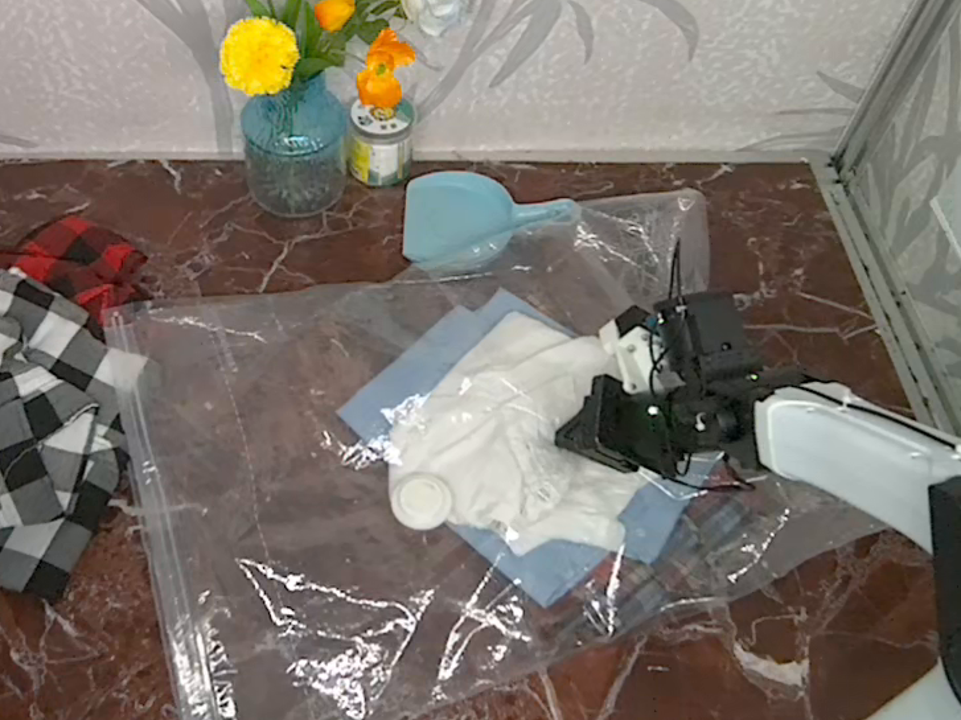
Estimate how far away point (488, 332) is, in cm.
102.2
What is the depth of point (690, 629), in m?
0.86
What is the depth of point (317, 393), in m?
1.02
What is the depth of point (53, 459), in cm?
90.8
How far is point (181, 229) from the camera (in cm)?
116.9
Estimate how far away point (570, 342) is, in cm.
100.0
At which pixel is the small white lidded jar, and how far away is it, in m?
(380, 156), 1.175 m
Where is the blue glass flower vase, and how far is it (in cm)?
(294, 171), 110.9 cm
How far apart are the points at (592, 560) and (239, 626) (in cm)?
32.2
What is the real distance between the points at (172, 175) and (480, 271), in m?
0.41
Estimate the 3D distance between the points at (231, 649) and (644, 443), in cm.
40.5
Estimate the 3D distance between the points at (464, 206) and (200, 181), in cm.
33.1
